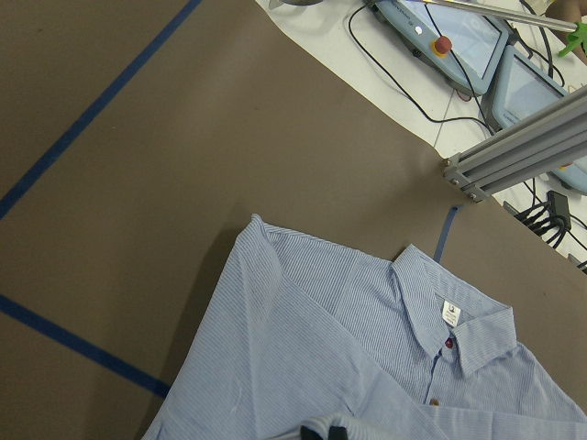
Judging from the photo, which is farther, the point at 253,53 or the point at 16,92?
the point at 253,53

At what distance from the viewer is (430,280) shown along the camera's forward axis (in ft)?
1.635

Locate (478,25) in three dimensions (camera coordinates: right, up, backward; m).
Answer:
(0.366, 0.393, -0.845)

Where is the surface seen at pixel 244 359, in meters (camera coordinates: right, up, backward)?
(-0.043, -0.120, -0.374)

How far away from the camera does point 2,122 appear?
35.0cm

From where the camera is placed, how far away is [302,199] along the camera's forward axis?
18.02 inches

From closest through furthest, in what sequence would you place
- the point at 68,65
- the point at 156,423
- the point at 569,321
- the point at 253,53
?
the point at 156,423 < the point at 68,65 < the point at 253,53 < the point at 569,321

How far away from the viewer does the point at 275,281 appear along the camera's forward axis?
16.26 inches

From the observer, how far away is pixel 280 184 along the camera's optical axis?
0.451 m

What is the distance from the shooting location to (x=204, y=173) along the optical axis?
16.42 inches

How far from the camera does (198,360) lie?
0.359 m

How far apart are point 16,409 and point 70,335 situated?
0.058m

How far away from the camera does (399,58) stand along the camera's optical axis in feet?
2.503

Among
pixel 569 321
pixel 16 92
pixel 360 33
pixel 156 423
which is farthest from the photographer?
pixel 360 33

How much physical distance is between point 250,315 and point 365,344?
12.9 cm

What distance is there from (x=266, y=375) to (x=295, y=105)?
0.964 ft

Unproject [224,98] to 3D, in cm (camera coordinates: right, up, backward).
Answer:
(-7.4, 13.1, -45.1)

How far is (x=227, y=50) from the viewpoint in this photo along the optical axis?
47.1 centimetres

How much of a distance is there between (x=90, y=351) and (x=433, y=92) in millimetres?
696

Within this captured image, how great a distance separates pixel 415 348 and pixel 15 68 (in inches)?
18.56

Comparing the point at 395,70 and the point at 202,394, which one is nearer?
the point at 202,394

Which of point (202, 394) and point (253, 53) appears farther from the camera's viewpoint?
point (253, 53)

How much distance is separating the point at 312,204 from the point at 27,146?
0.881 ft
